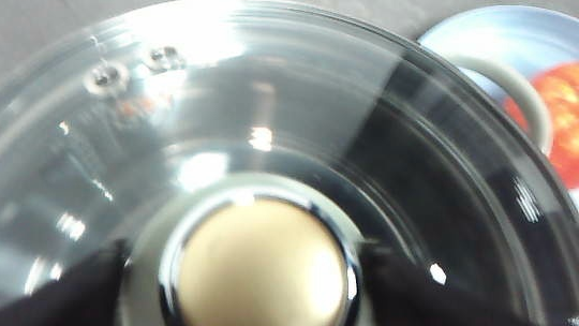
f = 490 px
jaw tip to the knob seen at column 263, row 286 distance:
2.4 centimetres
